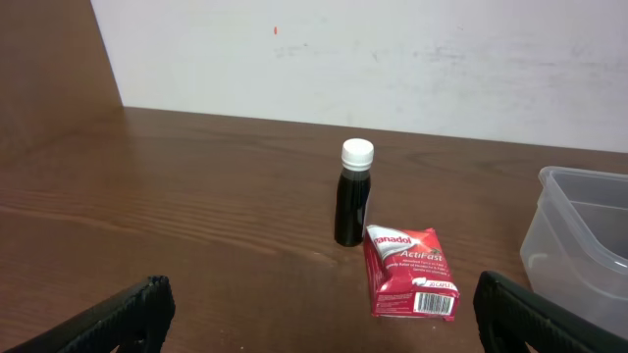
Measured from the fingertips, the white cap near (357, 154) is 21.2 cm away.
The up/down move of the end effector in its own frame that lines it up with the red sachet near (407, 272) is 11.6 cm down.
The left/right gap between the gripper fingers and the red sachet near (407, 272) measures 7.7 cm to the right.
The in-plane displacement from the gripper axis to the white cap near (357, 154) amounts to 3.9 cm to the right and 3.9 cm down.
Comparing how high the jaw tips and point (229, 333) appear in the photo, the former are higher.
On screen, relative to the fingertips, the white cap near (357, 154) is higher.
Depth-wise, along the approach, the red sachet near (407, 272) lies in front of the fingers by 13.4 cm.
